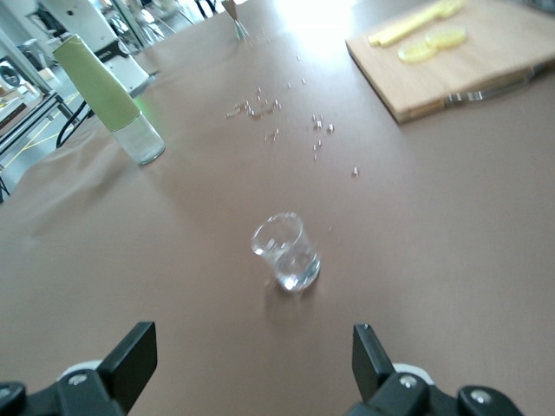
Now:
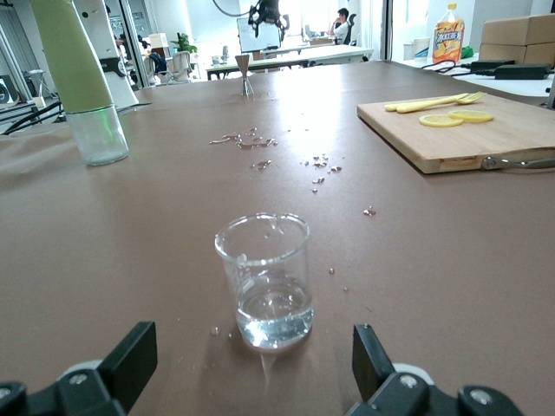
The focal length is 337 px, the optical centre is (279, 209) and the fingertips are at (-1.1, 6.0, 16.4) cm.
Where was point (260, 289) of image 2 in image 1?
[285, 255]
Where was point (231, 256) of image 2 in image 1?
[264, 247]
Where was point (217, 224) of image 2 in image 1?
[251, 205]
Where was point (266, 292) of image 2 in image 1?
[290, 256]
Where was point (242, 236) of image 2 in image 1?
[267, 231]
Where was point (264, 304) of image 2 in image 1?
[291, 263]
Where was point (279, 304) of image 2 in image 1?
[299, 261]
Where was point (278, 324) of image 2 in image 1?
[301, 274]
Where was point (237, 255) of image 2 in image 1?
[267, 241]
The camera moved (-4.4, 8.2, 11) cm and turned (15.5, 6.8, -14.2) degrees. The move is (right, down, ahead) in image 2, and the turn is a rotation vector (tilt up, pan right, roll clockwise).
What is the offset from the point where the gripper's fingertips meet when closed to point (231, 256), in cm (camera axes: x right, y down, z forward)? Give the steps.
In image 1: (264, 247)
Lens distortion: small
Without the rotation = (264, 247) rotated by (-15.5, -6.8, 14.2) degrees = (200, 334)
Shift in y = 334 - 256 = 78 px
Pixels from centre = 334 - 209 = 125 px
Depth = (focal length * move down - pixels from centre * move ahead) / shift = (337 * 8.2 - 125 * 11) / 78 = (2763.4 - 1375) / 78 = 1388.4 / 78 = 17.8 cm
Right of the camera = (x - centre x) * depth / focal length = (231 - 279) * 17.8 / 337 = -2.5 cm
Down from the camera = (y - centre y) * depth / focal length = (256 - 209) * 17.8 / 337 = 2.5 cm
From the fingertips = (right, down, depth) - fingertips = (-2.5, 2.5, 17.8) - (-1.1, 6.0, 16.4) = (-1.4, -3.5, 1.4) cm
Between the fingers? no
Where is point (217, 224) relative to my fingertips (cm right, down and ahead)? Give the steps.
In image 1: (251, 205)
Lens distortion: small
Without the rotation = (251, 205) rotated by (-15.5, -6.8, 14.2) degrees = (199, 286)
Shift in y = 286 - 224 = 62 px
Pixels from centre = 286 - 209 = 77 px
Depth = (focal length * move down - pixels from centre * move ahead) / shift = (337 * 8.2 - 77 * 11) / 62 = (2763.4 - 847) / 62 = 1916.4 / 62 = 30.9 cm
Right of the camera = (x - centre x) * depth / focal length = (217 - 279) * 30.9 / 337 = -5.7 cm
Down from the camera = (y - centre y) * depth / focal length = (224 - 209) * 30.9 / 337 = 1.4 cm
From the fingertips = (right, down, depth) - fingertips = (-5.7, 1.4, 30.9) - (-1.1, 6.0, 16.4) = (-4.6, -4.6, 14.5) cm
Between the fingers? no
